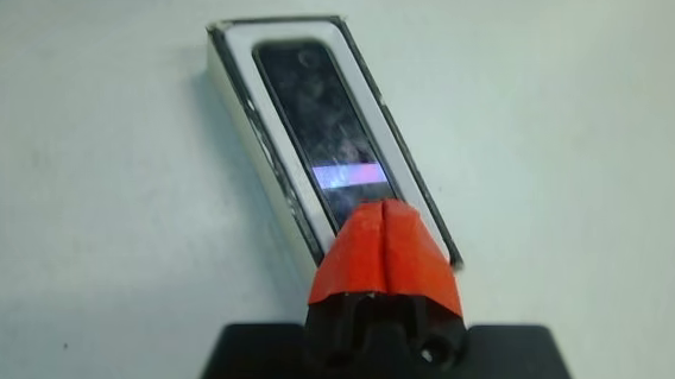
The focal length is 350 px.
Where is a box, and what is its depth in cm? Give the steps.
Pixel: (327, 149)
Edge pixels: (261, 181), (392, 118)
Span in pixels = sqrt((392 - 261)**2 + (181 - 118)**2) = 145 px
Actual span ~ 5.1 cm
Distance = focal length * actual span / span in pixels = 350 * 5.1 / 145 = 12.3 cm
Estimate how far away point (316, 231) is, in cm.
10.5
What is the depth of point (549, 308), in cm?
16.2
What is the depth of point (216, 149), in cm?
12.1
